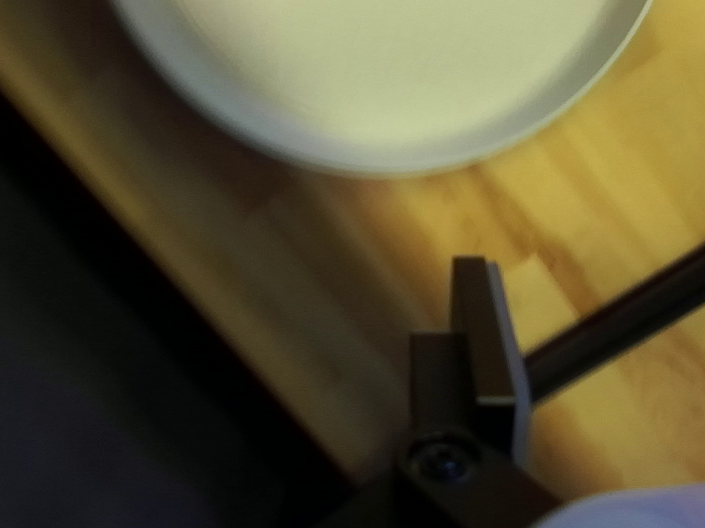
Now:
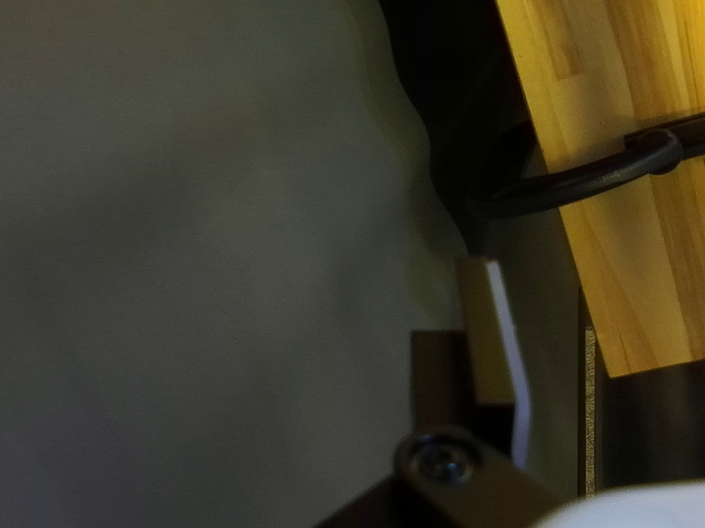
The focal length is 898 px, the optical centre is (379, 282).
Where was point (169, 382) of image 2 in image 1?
out of view
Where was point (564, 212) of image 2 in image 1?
hidden
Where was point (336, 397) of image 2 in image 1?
out of view
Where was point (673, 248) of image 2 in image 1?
hidden
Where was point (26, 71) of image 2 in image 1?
out of view
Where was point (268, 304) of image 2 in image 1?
out of view
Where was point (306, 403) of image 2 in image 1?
out of view
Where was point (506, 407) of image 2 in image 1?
on the gripper
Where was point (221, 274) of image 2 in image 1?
out of view
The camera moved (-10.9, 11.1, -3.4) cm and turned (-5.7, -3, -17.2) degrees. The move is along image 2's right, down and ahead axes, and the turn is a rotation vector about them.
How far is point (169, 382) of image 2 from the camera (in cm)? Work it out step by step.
In image 1: out of view, so can't triangulate
Depth ≈ 31.8 cm
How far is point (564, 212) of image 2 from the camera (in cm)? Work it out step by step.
In image 1: hidden, so can't triangulate
Depth ≈ 50.7 cm
